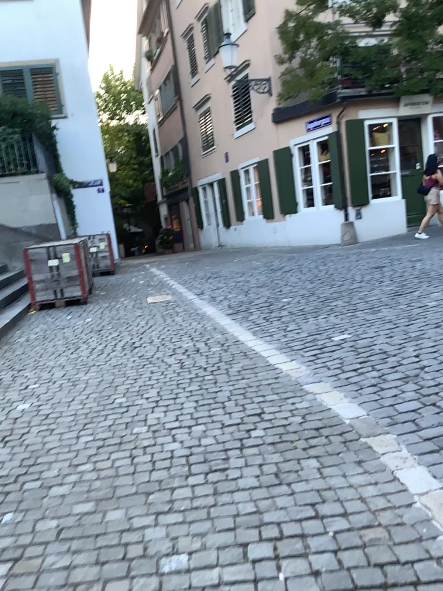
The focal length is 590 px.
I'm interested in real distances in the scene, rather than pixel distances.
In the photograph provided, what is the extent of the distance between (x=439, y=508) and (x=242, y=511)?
2.54ft

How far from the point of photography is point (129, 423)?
358 centimetres

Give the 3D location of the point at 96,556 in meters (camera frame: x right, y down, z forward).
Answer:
(-0.47, 0.98, 2.19)

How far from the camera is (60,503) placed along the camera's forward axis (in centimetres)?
263

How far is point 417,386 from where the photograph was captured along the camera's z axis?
354cm

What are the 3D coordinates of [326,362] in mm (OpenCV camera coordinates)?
(784, 503, 4389)

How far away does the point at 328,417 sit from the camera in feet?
11.0

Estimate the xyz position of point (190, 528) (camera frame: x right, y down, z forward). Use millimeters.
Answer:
(-124, 927, 2318)

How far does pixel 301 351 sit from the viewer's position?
477cm

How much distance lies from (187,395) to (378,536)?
2063 millimetres

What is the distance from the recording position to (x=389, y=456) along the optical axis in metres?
2.78

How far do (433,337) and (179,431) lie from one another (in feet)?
7.14

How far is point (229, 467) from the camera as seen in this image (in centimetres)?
284

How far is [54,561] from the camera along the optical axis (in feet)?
7.15

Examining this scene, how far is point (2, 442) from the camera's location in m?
3.43
